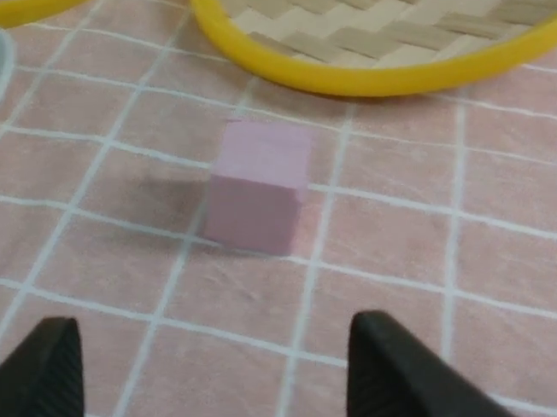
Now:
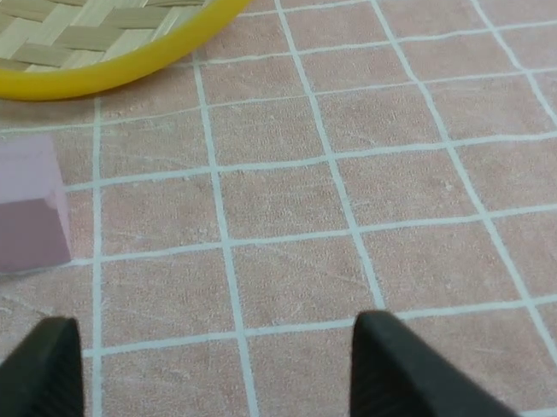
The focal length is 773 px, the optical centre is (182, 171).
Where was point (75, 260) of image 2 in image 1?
[293, 257]
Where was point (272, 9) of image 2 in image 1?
[556, 69]
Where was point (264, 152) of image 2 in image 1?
[514, 213]
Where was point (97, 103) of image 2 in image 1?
[351, 110]
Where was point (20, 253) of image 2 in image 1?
[246, 232]
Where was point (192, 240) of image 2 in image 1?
[415, 278]
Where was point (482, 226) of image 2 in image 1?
out of view
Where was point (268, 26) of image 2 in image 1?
[549, 84]
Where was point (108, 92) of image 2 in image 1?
[366, 101]
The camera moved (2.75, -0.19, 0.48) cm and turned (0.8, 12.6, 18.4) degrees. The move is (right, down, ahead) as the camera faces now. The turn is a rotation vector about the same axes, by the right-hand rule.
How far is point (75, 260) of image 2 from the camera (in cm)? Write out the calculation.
In image 1: (293, 257)
Lens distortion: small
With the camera's turn undone = (293, 257) rotated by (-0.8, -12.6, -18.4) degrees = (148, 255)
Shift in x = 148 - 75 = 73 px
Pixels from centre = 148 - 182 = -34 px
Depth = (focal length × move right - pixels from centre × move ahead) / shift = (773 × 2.75 - (-34) × 0.48) / 73 = (2125.75 - (-16.32)) / 73 = 2142.07 / 73 = 29.3 cm
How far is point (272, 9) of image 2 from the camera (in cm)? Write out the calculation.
In image 1: (556, 69)
Lens distortion: small
With the camera's turn undone = (556, 69) rotated by (-0.8, -12.6, -18.4) degrees = (321, 8)
Shift in x = 321 - 272 = 49 px
Pixels from centre = 321 - 182 = 139 px
Depth = (focal length × move right - pixels from centre × move ahead) / shift = (773 × 2.75 - 139 × 0.48) / 49 = (2125.75 - 66.72) / 49 = 2059.03 / 49 = 42.0 cm
